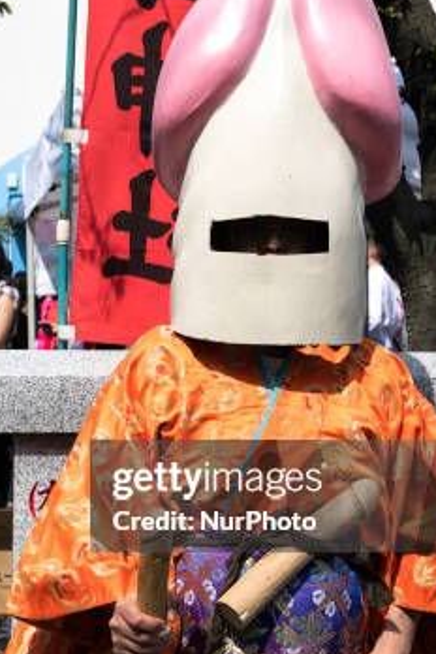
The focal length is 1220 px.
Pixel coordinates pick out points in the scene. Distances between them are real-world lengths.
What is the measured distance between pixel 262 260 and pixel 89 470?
522 mm

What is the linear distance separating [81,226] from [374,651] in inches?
89.3

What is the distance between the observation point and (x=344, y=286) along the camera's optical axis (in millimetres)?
2360

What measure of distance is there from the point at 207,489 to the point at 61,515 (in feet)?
0.96

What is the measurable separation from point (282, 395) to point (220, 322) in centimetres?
19

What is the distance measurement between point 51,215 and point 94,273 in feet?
16.8

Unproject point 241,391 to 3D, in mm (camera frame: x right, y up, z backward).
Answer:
(45, -124, -2349)

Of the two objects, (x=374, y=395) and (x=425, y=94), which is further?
(x=425, y=94)

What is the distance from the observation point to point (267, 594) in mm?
2195

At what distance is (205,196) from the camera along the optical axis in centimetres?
236

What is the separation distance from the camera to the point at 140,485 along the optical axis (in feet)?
7.49

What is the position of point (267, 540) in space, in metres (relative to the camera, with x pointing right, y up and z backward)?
(0.09, -0.40, -2.28)

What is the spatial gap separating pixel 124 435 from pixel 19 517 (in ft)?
2.22

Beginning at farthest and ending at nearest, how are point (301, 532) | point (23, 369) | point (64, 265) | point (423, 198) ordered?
point (423, 198)
point (64, 265)
point (23, 369)
point (301, 532)

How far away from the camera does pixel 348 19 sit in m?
2.41

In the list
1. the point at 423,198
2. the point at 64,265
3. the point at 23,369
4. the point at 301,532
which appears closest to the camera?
the point at 301,532

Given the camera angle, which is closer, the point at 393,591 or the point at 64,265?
the point at 393,591

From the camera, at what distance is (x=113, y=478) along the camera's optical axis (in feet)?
7.59

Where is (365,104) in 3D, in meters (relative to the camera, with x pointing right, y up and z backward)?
(0.28, 0.43, -2.37)

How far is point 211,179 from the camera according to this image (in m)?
2.37

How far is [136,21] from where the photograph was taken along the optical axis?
14.1 ft

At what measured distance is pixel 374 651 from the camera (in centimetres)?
234

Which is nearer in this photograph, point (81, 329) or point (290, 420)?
point (290, 420)
